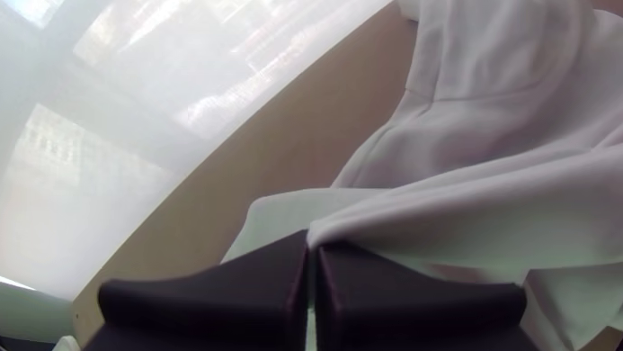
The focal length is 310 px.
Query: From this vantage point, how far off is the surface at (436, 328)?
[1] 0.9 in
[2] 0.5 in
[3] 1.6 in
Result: [3] 1.6 in
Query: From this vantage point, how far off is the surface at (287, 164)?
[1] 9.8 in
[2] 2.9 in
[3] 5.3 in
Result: [1] 9.8 in
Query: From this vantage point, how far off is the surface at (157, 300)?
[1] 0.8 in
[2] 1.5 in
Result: [2] 1.5 in
